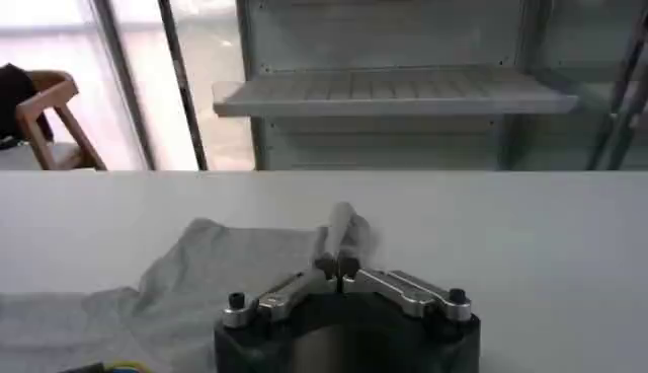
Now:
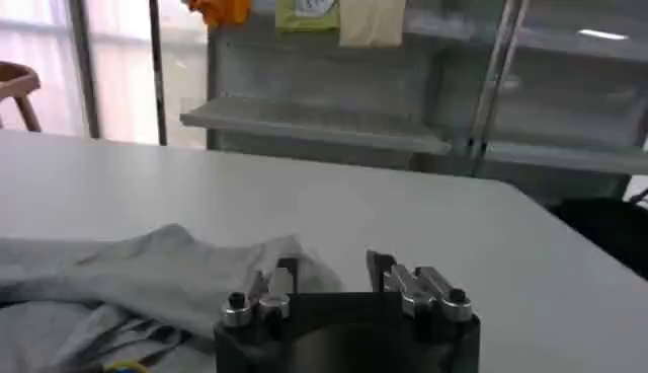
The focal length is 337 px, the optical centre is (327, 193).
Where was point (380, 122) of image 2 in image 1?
[463, 77]
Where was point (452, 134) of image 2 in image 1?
[569, 80]
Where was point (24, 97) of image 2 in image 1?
[64, 107]
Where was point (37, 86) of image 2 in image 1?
[76, 92]
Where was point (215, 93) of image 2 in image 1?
[253, 71]
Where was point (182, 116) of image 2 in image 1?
[216, 106]
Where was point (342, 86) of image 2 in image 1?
[407, 37]
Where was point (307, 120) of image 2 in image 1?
[368, 88]
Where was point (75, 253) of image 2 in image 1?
out of view
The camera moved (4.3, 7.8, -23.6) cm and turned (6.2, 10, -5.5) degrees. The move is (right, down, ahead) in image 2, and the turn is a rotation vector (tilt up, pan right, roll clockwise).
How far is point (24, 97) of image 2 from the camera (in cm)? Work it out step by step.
Match in image 1: (64, 107)
Lens distortion: small
With the camera's turn undone = (64, 107) rotated by (-6.2, -10, 5.5) degrees = (-27, 103)
Parallax in x = -27 - 24 = -51 px
Pixels from centre = -27 - 327 = -354 px
Depth = (focal length × move right - pixels from centre × move ahead) / parallax = (337 × 4.3 - (-354) × (-23.6)) / (-51) = (1449.1 - 8354.4) / (-51) = -6905.3 / (-51) = 135.4 cm
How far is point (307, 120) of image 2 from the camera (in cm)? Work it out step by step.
Match in image 1: (368, 88)
Lens distortion: small
With the camera's turn undone = (368, 88) rotated by (-6.2, -10, 5.5) degrees = (317, 129)
Parallax in x = 317 - 307 = 10 px
Pixels from centre = 317 - 327 = -10 px
Depth = (focal length × move right - pixels from centre × move ahead) / parallax = (337 × 4.3 - (-10) × (-23.6)) / 10 = (1449.1 - 236) / 10 = 1213.1 / 10 = 121.3 cm
